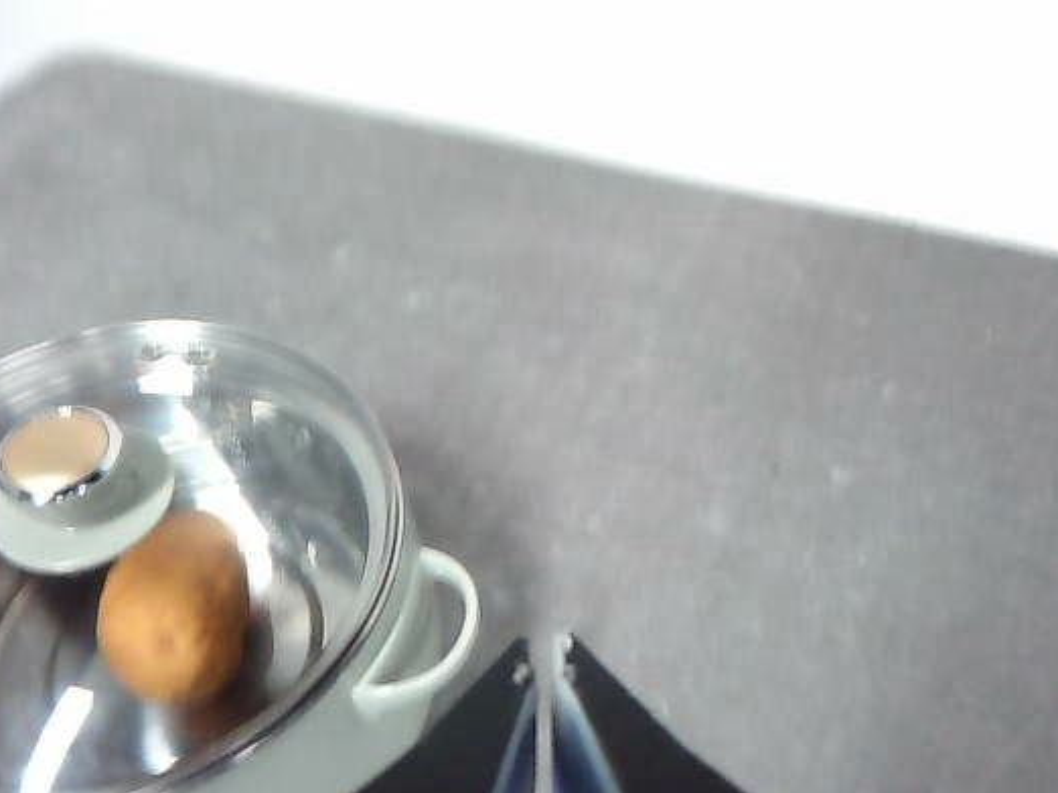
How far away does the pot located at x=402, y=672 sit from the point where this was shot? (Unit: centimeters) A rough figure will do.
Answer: 38 cm.
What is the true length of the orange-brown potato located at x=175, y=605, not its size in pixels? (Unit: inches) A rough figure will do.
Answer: 4 in.
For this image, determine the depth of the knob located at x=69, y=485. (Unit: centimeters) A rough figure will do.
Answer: 33 cm.
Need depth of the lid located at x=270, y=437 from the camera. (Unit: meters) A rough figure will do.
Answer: 0.46 m.
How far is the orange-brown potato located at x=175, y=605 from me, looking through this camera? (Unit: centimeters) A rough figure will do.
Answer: 40 cm.
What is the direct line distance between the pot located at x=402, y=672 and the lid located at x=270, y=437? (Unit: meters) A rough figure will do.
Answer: 0.15 m.
